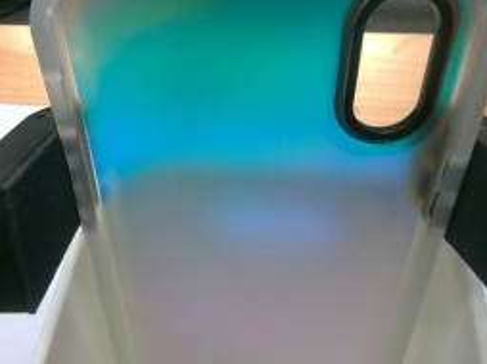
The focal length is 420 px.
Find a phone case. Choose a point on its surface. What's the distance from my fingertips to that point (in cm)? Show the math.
Where the fingertips would meet: pixel (252, 158), depth ~ 11.2 cm
Phone case: pixel (267, 205), depth ~ 8.9 cm
Forward = object depth - fingertip depth = 8.9 - 11.2 = -2.3 cm
Right of the fingertips ~ 0.1 cm
Down from the fingertips ~ 0.9 cm
Distance = sqrt(forward**2 + right**2 + down**2) = sqrt((-2.3)**2 + 0.1**2 + 0.9**2) = 2.5 cm
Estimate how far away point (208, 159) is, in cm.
8.5
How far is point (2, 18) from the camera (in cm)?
139.0
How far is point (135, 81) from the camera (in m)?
0.08
